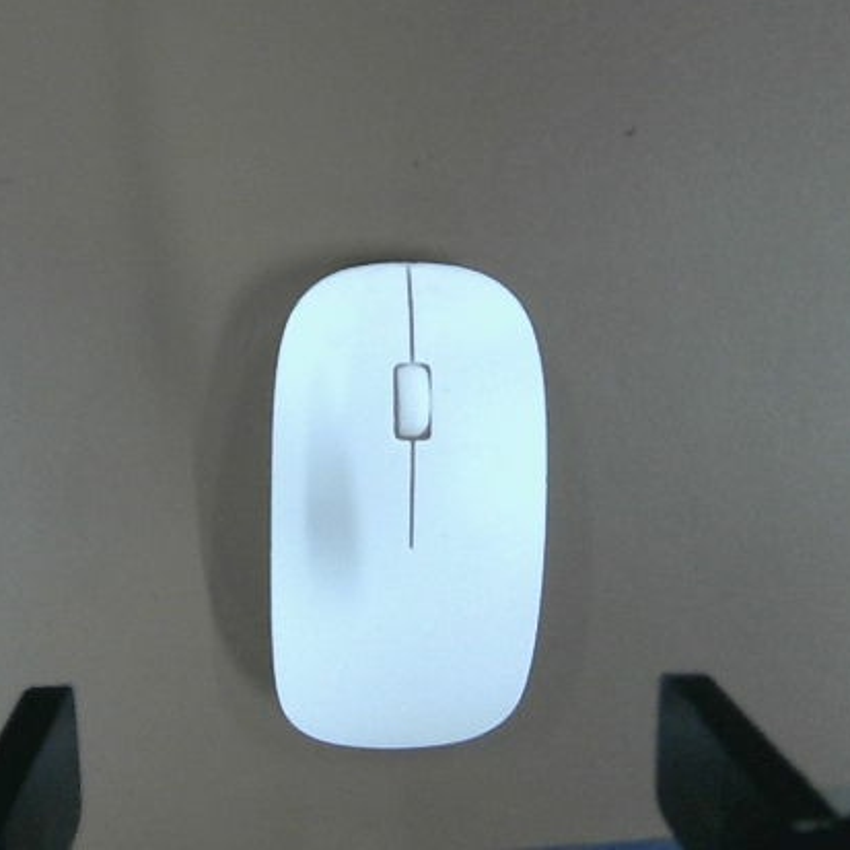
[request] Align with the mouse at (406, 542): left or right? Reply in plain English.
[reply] To center on the mouse at (406, 542), the arm must translate right.
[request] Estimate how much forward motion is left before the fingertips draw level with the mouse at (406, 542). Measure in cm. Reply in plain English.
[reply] In the gripper's forward direction, the gap from the tips to the mouse at (406, 542) measures 4.7 cm.
